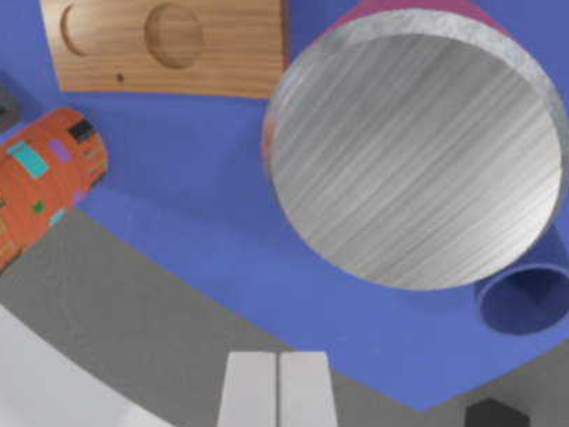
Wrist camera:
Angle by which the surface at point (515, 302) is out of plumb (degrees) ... 3 degrees
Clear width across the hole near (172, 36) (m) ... 0.04m
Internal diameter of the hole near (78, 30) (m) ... 0.03m
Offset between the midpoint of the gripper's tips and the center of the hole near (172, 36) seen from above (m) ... 0.11m
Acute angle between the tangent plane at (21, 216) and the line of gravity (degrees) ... 0 degrees
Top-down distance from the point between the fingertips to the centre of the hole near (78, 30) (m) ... 0.18m
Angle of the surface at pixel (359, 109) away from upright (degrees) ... 90 degrees
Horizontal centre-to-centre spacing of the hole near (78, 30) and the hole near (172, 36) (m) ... 0.07m
